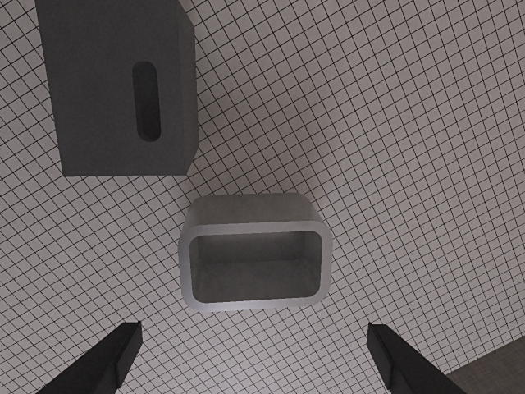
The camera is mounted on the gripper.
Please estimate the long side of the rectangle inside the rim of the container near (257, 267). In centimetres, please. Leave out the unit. 7.4
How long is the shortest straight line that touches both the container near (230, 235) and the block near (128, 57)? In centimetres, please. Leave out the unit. 3.4
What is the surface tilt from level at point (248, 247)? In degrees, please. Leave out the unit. 0
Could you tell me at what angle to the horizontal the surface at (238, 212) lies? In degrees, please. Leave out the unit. 90
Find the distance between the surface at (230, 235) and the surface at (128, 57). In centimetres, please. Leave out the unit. 13.6
